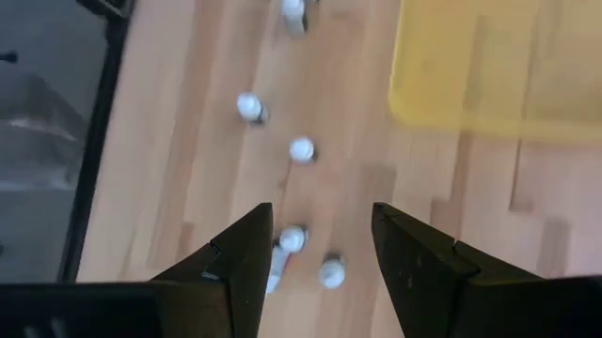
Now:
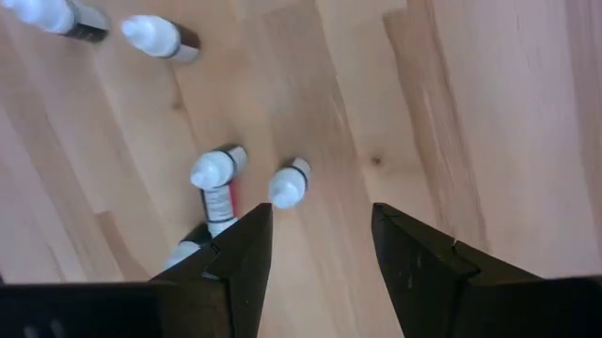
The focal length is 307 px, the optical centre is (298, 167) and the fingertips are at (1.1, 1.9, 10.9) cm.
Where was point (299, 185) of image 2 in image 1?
[342, 277]
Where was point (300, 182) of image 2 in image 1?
[343, 275]
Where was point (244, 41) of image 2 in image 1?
[343, 170]
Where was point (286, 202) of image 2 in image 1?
[332, 284]
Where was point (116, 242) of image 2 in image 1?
[184, 247]
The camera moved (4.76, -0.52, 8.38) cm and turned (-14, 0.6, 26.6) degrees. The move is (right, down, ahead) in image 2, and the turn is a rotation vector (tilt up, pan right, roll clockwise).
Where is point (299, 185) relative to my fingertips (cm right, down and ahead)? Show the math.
Match in image 1: (342, 277)
Lens distortion: small
Corrected for the turn = (342, 277) rotated by (14, -0.6, -26.6) degrees = (363, 172)
Parallax in x = 363 - 299 = 64 px
Pixels from centre = 363 - 298 = 65 px
Depth = (focal length × move right - pixels from centre × move ahead) / parallax = (307 × 4.76 - 65 × 8.38) / 64 = (1461.32 - 544.7) / 64 = 916.62 / 64 = 14.3 cm
Right of the camera = (x - centre x) × depth / focal length = (299 - 298) × 14.3 / 307 = 0.0 cm
Down from the camera = (y - centre y) × depth / focal length = (185 - 167) × 14.3 / 307 = 0.8 cm
Offset = (right, down, depth) - fingertips = (0.0, 0.8, 14.3) - (1.1, 1.9, 10.9) = (-1.1, -1.1, 3.4) cm
Between the fingers? no
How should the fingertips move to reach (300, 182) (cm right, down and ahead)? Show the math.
Match in image 1: (343, 275)
Lens distortion: small
Corrected for the turn = (343, 275) rotated by (14, -0.6, -26.6) degrees = (363, 169)
Parallax in x = 363 - 300 = 63 px
Pixels from centre = 363 - 298 = 65 px
Depth = (focal length × move right - pixels from centre × move ahead) / parallax = (307 × 4.76 - 65 × 8.38) / 63 = (1461.32 - 544.7) / 63 = 916.62 / 63 = 14.5 cm
Right of the camera = (x - centre x) × depth / focal length = (300 - 298) × 14.5 / 307 = 0.1 cm
Down from the camera = (y - centre y) × depth / focal length = (182 - 167) × 14.5 / 307 = 0.7 cm
Offset = (right, down, depth) - fingertips = (0.1, 0.7, 14.5) - (1.1, 1.9, 10.9) = (-1.0, -1.2, 3.6) cm
Between the fingers? no
